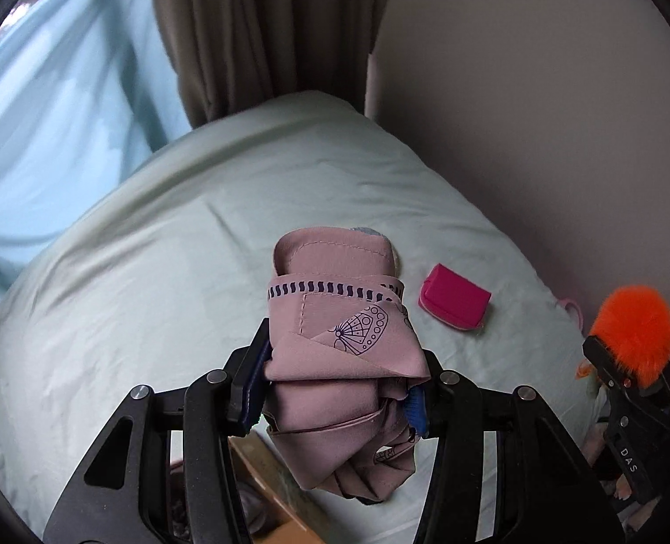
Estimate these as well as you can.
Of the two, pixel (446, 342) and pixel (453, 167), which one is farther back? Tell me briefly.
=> For pixel (446, 342) versus pixel (453, 167), the deeper object is pixel (453, 167).
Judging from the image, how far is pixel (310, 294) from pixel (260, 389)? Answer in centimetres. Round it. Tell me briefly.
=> Pixel (310, 294) and pixel (260, 389) are 4 centimetres apart.
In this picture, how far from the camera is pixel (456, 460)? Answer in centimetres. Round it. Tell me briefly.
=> Pixel (456, 460) sits 5 centimetres from the camera.
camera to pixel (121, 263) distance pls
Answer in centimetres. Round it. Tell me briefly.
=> From the lens, pixel (121, 263) is about 37 centimetres away.
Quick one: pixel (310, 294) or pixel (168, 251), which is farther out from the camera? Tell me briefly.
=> Checking pixel (168, 251) against pixel (310, 294), the farther from the camera turns out to be pixel (168, 251).
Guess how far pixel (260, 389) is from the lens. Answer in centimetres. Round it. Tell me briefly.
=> From the viewpoint of this photo, pixel (260, 389) is 8 centimetres away.
